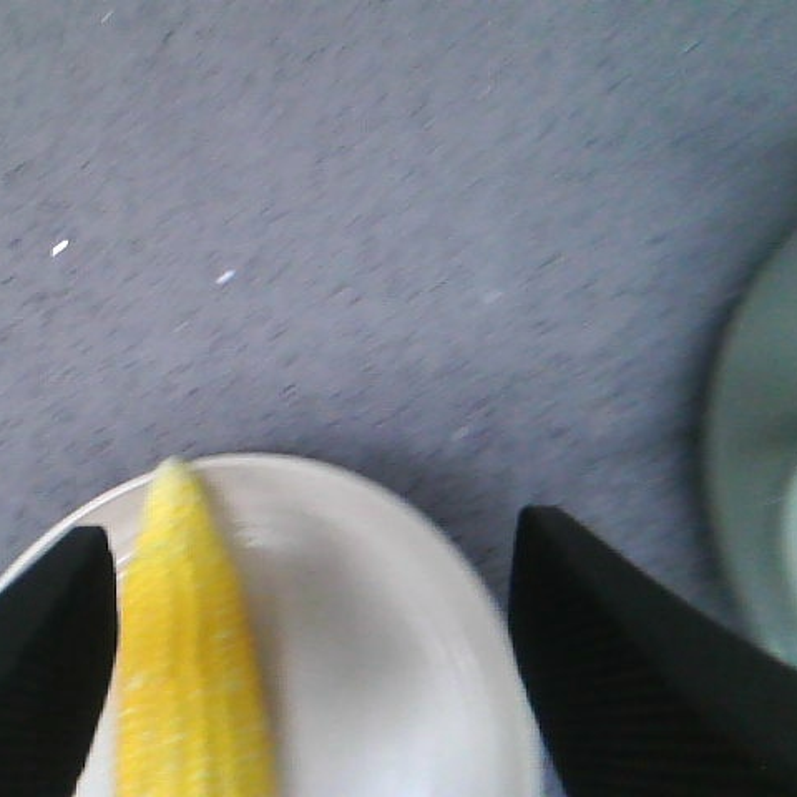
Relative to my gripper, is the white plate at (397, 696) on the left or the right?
Right
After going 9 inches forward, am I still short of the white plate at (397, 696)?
No
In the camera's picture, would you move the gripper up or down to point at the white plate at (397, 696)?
Down
